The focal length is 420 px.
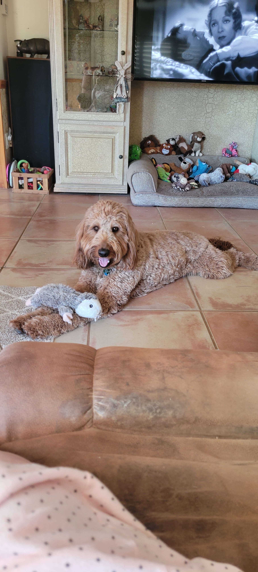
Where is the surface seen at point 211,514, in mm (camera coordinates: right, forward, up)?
(156, 783, -430)

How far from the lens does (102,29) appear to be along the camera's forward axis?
3.87m

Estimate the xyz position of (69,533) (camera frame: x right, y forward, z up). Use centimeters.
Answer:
(-8, 56, -33)

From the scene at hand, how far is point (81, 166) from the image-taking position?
167 inches

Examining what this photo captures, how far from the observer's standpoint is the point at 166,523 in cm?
76

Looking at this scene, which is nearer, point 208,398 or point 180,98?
point 208,398

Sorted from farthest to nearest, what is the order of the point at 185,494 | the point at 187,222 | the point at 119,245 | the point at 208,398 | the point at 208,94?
the point at 208,94
the point at 187,222
the point at 119,245
the point at 208,398
the point at 185,494

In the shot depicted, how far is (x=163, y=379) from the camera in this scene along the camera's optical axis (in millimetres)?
990

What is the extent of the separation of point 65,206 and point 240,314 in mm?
2233

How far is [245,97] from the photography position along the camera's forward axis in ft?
15.6

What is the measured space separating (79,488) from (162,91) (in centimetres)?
475

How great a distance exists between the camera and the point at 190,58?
4.20 m

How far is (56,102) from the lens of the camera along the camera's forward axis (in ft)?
13.1

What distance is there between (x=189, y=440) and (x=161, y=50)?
4.19 m

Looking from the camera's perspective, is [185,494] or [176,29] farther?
[176,29]

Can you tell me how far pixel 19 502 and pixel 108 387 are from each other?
42cm

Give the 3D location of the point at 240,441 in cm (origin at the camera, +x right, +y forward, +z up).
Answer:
(25, 95, -36)

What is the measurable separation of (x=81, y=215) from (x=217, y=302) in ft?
5.71

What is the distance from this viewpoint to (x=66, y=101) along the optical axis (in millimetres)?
4008

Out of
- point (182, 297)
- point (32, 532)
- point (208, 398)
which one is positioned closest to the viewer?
point (32, 532)

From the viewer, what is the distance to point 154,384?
0.98 metres

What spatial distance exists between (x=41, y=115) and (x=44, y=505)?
14.2ft
